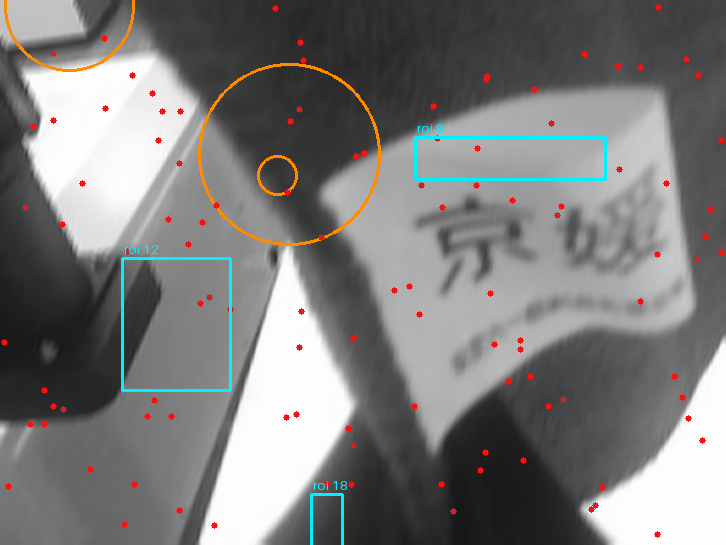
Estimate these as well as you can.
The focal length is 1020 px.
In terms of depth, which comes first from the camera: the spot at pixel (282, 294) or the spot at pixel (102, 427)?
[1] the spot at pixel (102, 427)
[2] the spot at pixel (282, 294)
2
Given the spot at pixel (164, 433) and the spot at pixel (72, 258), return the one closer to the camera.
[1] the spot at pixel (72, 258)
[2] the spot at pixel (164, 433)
1
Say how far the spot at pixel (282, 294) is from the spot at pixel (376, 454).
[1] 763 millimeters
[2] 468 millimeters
2
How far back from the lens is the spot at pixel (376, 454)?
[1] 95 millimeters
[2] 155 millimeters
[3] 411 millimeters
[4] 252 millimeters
1
